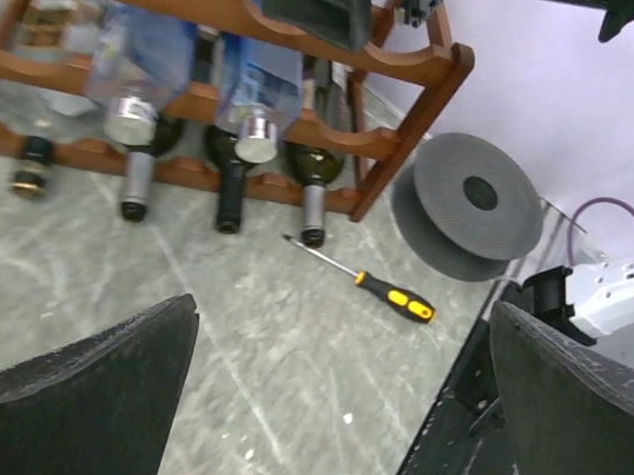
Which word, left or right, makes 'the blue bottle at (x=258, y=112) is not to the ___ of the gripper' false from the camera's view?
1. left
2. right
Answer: 1
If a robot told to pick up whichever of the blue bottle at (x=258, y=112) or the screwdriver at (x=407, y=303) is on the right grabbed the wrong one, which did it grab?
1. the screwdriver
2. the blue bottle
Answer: 2
